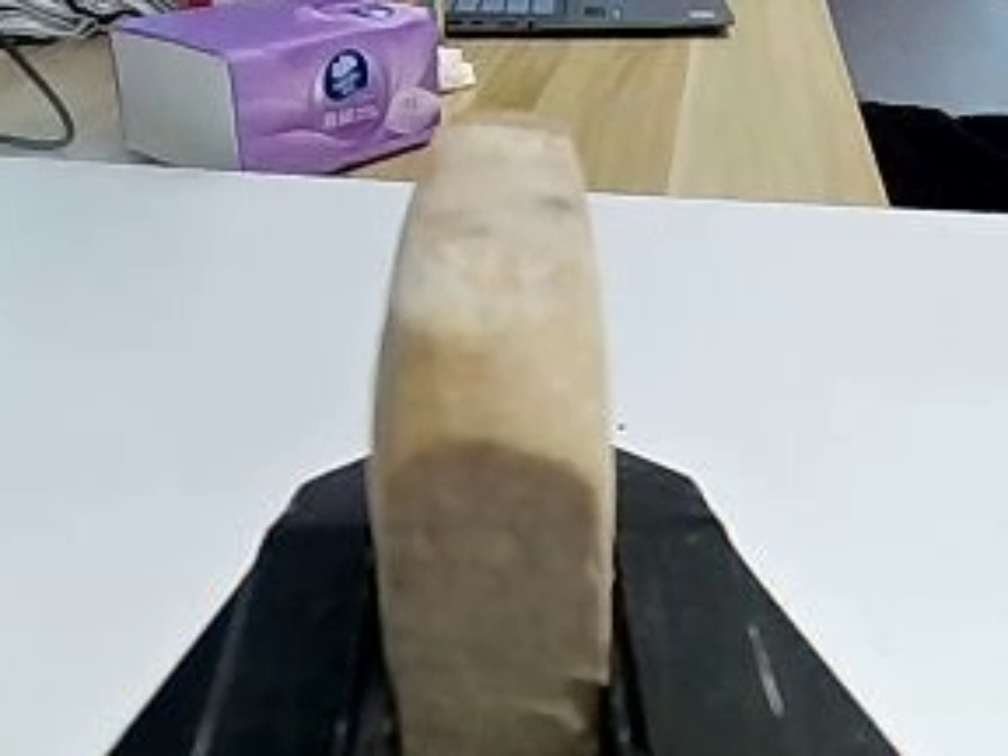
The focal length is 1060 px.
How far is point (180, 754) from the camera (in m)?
0.058
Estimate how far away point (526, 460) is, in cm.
5.7
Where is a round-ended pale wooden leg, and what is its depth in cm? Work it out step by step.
Position in the image: (495, 460)
Opposite edges: (393, 684), (603, 684)
Span in pixels = 603 − 393 = 210 px
Physical span ≈ 1.2 cm
Depth = focal length × physical span / span in pixels = 1060 × 1.2 / 210 = 6.1 cm
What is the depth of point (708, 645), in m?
0.064
